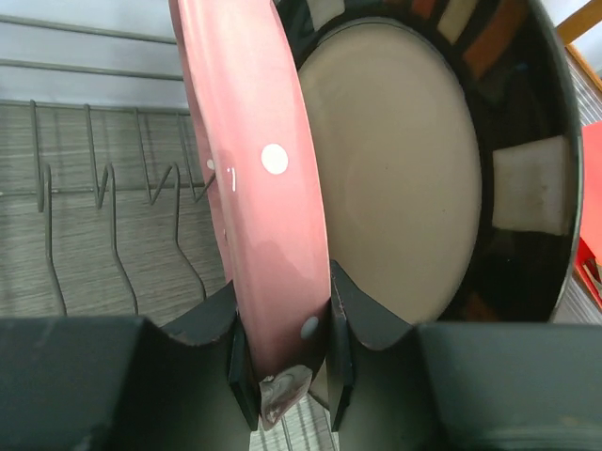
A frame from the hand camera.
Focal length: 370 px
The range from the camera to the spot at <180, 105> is 30.4 centimetres.
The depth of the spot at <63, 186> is 24.5 centimetres.
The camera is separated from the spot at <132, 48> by 23.9 centimetres.
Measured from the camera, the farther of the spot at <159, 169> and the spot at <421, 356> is the spot at <159, 169>.
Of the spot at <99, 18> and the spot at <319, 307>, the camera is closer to the spot at <319, 307>.
